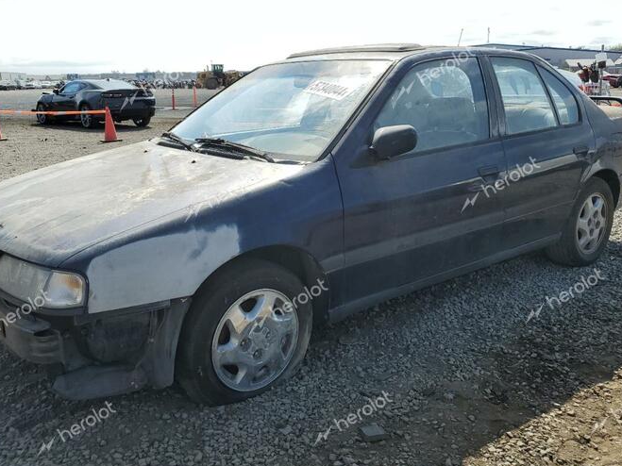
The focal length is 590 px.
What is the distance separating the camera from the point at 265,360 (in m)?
2.96

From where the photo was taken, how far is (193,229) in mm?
2567

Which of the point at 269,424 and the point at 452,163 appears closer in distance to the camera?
the point at 269,424

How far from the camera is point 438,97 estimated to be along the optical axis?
366 cm

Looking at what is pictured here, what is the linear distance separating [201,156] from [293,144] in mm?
540

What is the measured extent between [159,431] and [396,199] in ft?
5.54

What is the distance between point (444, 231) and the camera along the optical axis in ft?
11.6

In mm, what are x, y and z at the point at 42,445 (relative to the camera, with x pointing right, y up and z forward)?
(-1177, -931, 2563)

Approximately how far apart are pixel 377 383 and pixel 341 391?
0.70 ft

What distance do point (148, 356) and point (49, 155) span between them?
957cm

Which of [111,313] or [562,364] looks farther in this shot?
[562,364]

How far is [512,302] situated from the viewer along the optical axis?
421cm

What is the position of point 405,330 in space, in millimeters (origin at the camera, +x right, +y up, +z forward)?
(588, -610, 3730)

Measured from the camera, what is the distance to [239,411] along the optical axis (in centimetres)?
284

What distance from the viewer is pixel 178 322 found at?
2.61 m

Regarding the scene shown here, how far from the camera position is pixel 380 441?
267cm

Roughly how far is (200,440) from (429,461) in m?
1.00

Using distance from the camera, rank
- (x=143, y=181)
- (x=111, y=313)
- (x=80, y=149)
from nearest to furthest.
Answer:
(x=111, y=313) → (x=143, y=181) → (x=80, y=149)

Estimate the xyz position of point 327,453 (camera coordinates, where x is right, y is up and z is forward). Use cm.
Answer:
(7, -96, 258)

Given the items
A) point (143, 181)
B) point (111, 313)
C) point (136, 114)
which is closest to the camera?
point (111, 313)

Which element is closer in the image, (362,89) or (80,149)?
(362,89)

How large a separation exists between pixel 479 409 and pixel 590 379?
74 centimetres

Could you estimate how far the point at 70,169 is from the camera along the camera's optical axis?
11.7 ft
